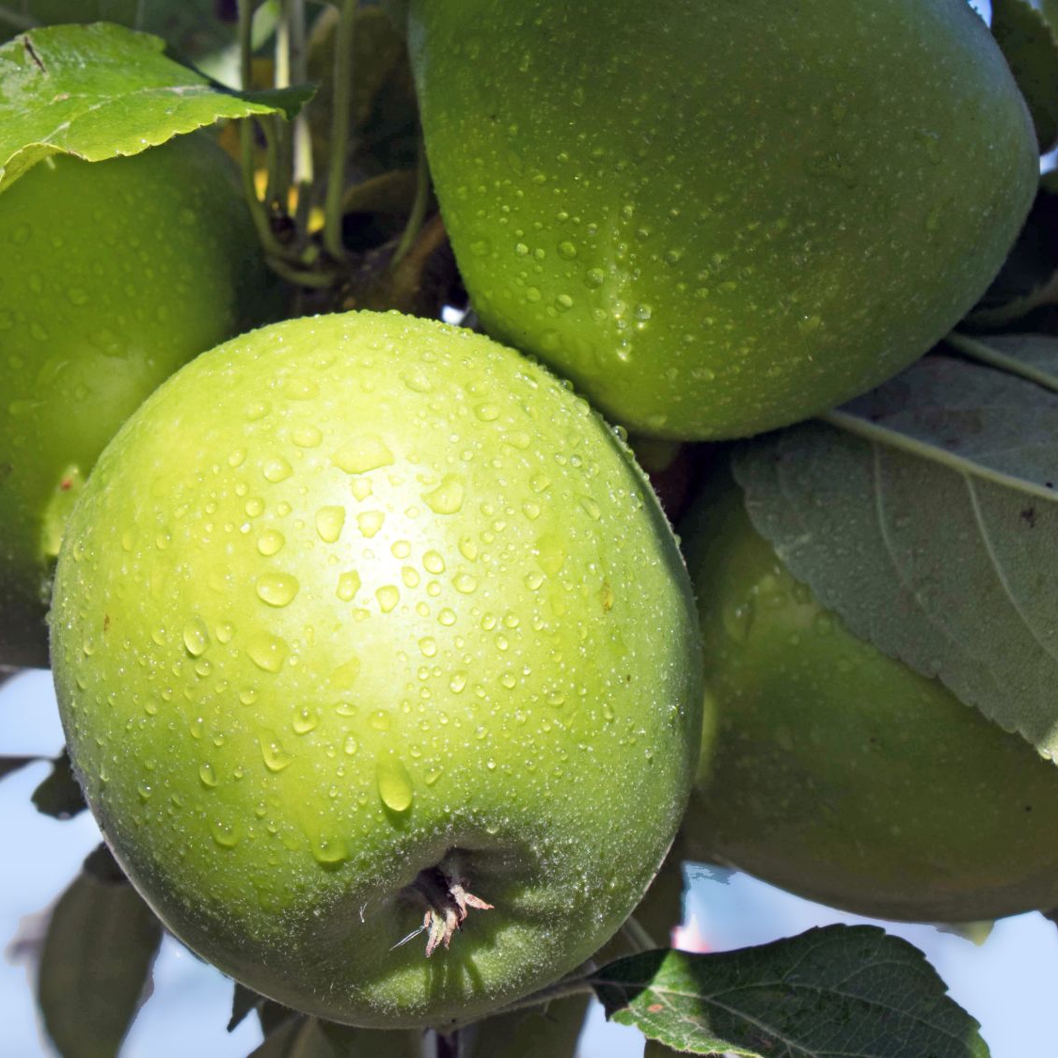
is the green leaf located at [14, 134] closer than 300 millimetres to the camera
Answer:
yes
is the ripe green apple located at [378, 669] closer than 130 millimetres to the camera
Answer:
no
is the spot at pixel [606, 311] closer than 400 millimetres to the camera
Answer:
yes
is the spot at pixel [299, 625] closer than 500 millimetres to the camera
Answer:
yes
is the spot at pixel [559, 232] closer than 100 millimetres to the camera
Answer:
no
